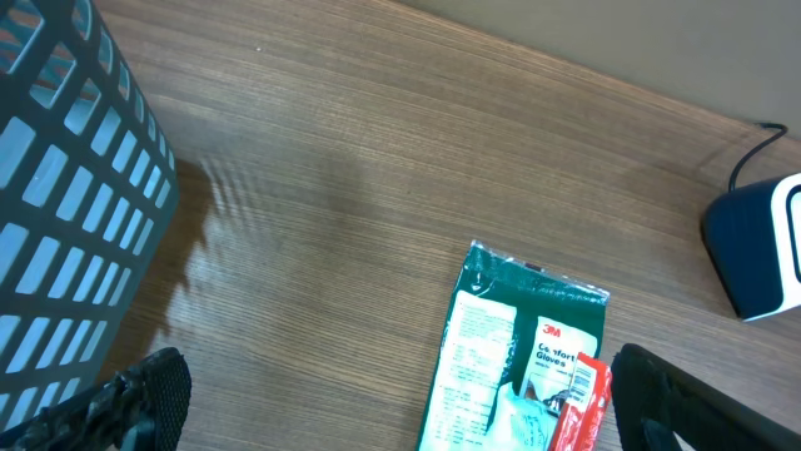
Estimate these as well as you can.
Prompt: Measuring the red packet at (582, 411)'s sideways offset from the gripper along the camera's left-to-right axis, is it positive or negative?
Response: Positive.

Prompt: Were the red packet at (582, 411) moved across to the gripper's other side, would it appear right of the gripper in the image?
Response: No.

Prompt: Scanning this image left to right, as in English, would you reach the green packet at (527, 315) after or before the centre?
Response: After.

